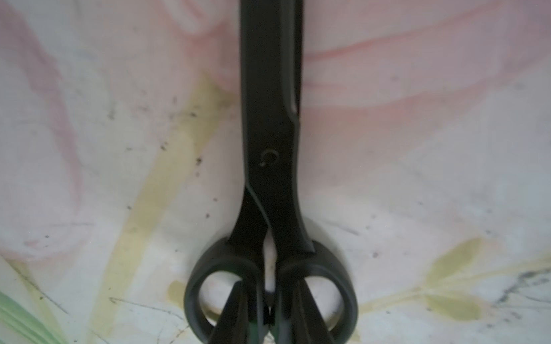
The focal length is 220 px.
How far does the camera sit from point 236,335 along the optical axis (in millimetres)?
67

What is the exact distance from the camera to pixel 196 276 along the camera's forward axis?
88mm

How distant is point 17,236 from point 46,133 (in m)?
0.055

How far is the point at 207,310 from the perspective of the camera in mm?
108

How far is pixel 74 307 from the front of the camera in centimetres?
11.5

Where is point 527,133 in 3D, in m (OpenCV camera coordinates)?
(0.070, -0.010, 0.064)

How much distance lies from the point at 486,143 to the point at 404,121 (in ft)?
0.083

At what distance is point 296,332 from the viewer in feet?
0.255

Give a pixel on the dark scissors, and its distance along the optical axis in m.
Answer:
(271,137), 0.061 m

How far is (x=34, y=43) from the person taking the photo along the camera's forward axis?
5.6 centimetres

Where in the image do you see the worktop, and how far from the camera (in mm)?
(74,143), 69 mm

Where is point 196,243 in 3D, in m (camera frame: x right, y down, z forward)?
(-0.031, 0.026, 0.088)

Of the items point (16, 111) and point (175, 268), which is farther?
point (175, 268)

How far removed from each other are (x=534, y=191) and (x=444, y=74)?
0.166 feet

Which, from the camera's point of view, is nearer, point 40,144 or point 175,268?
point 40,144

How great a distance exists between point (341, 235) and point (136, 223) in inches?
3.06

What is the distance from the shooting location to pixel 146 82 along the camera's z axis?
6.0 cm

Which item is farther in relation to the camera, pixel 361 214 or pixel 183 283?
pixel 183 283

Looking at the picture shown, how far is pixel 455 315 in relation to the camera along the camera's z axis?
0.106 metres
